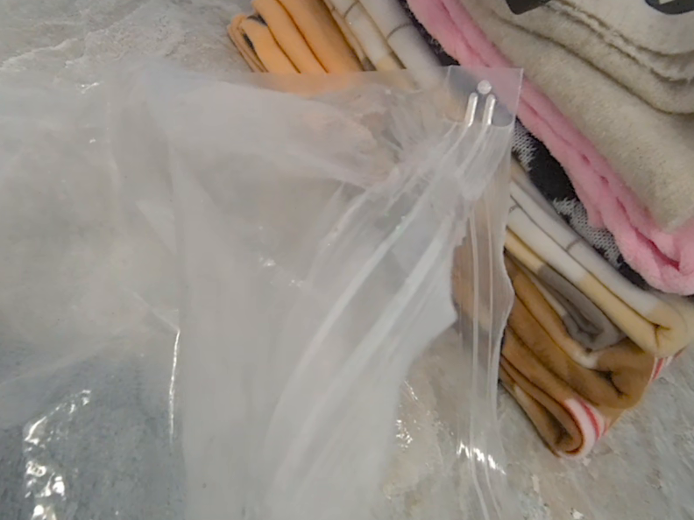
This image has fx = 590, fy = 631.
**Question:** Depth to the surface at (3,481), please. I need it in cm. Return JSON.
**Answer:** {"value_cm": 24.3}

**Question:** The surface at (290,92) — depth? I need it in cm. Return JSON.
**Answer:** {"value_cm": 50.7}

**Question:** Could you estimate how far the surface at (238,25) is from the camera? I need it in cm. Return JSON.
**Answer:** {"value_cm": 51.6}

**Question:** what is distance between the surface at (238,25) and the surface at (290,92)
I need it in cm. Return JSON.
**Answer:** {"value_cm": 7.9}

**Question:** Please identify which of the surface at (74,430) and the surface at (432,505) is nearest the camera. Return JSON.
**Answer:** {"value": "surface at (74,430)"}

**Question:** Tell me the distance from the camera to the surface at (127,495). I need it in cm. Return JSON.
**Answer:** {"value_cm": 26.7}

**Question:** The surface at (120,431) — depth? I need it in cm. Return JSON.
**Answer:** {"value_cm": 28.1}

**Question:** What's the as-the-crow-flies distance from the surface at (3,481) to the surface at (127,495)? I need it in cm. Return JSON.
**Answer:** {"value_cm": 5.6}

